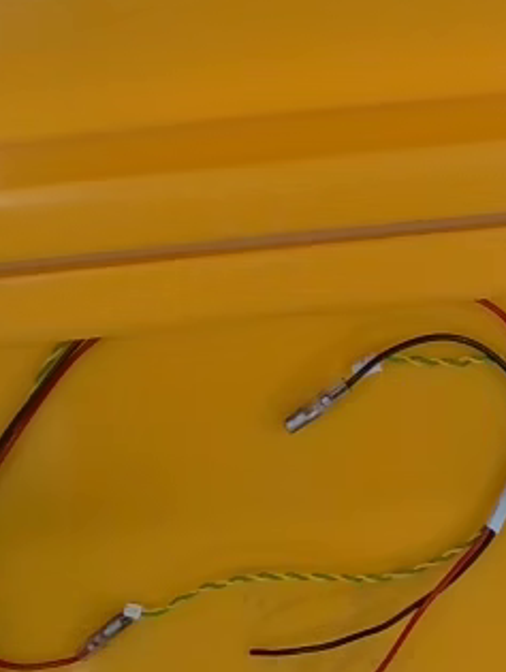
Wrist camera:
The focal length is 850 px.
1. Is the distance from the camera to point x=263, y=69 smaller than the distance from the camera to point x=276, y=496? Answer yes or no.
yes
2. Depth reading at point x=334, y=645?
~0.279m
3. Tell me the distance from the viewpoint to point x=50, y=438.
~0.260m
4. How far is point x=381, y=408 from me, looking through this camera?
~0.251m
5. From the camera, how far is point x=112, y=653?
~0.283m
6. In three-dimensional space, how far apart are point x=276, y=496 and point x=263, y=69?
~0.126m
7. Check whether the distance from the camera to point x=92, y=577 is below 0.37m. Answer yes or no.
yes
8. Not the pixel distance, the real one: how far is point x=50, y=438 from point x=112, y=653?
~0.079m
